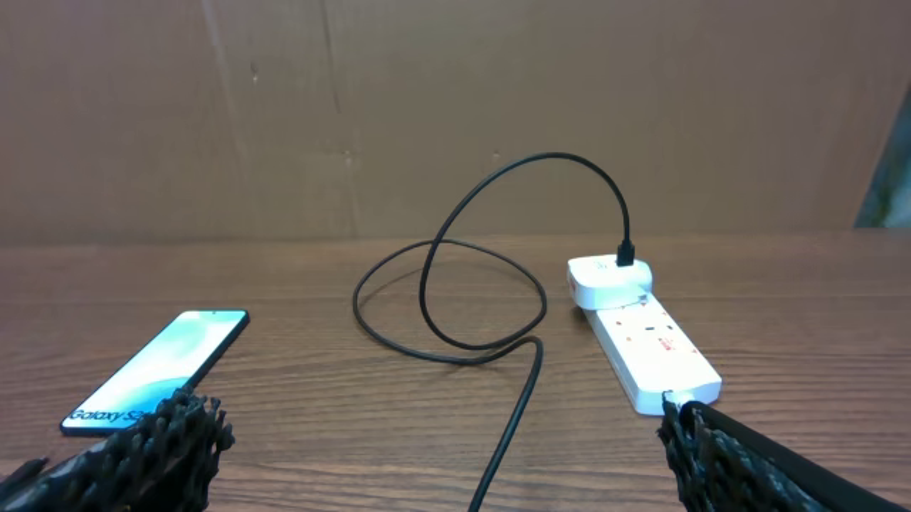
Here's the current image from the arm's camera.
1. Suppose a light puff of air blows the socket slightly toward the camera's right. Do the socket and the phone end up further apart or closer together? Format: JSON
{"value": "further apart"}
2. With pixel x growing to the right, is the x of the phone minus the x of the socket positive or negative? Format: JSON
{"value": "negative"}
